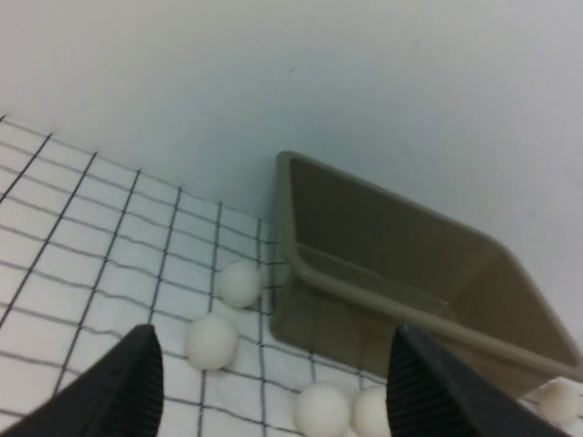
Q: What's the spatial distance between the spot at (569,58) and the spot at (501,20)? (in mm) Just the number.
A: 78
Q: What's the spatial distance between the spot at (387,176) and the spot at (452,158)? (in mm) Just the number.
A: 67
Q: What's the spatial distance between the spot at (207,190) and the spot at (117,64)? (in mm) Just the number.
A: 158
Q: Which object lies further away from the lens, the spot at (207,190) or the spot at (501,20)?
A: spot at (207,190)
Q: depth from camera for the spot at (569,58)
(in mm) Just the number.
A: 518
